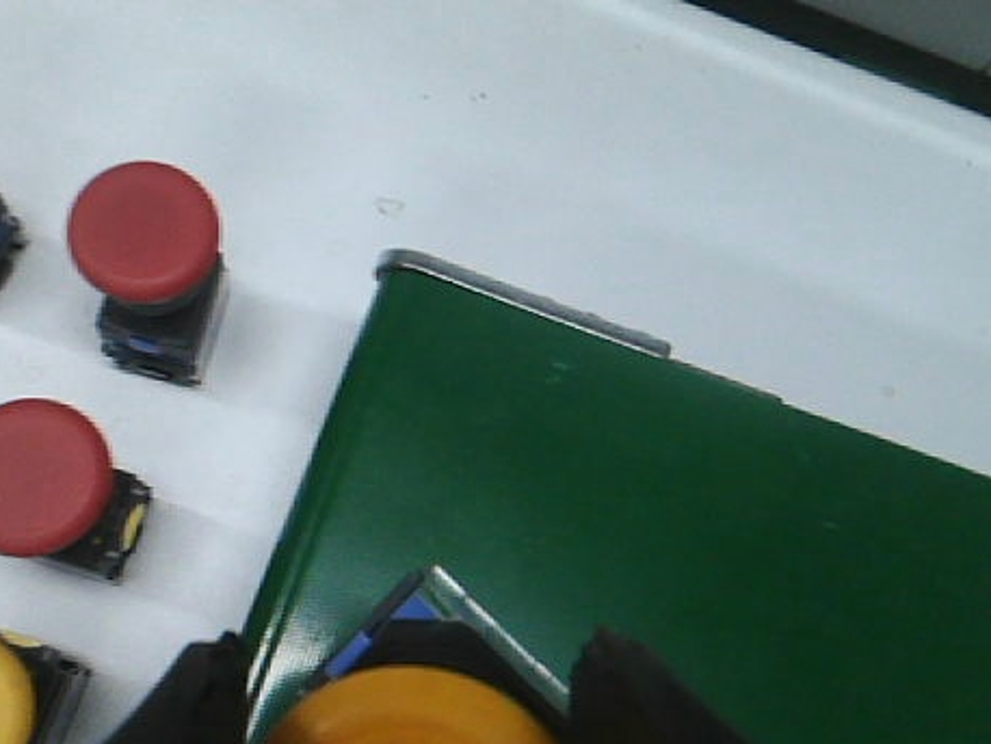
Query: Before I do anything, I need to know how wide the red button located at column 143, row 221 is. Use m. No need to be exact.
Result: It's about 0.04 m across.
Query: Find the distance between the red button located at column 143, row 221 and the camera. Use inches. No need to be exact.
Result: It's roughly 11 in from the lens.
